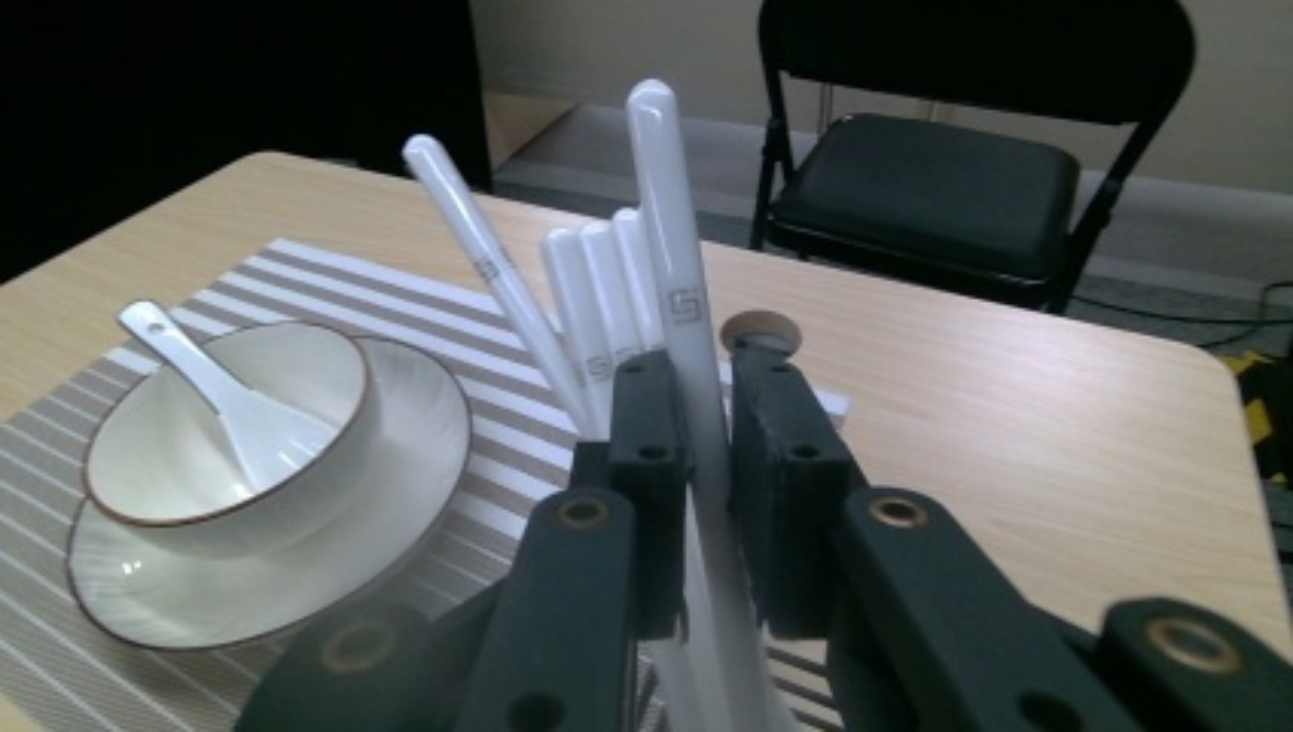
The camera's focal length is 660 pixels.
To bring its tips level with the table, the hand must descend 19.0 cm.
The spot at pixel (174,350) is 8.0 cm above the table.
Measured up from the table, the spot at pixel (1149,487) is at 0.0 cm.
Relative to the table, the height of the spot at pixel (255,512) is 6.9 cm.
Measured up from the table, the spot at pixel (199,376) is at 7.0 cm.
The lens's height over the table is 27.2 cm.
